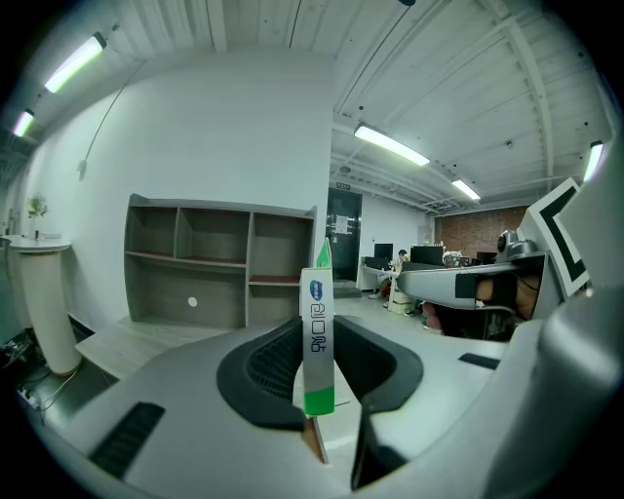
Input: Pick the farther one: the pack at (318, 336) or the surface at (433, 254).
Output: surface at (433, 254)
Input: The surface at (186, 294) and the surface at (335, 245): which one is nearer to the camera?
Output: surface at (186, 294)
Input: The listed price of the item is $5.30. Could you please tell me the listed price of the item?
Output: The listed price is $5.30.
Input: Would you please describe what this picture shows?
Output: A gripper holds a slim white and green box upright in an office with an empty shelf unit, desks with monitors and bright ceiling lights.
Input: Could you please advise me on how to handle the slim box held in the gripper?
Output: Hold it gently by its sides so that it isn't crushed or dropped.
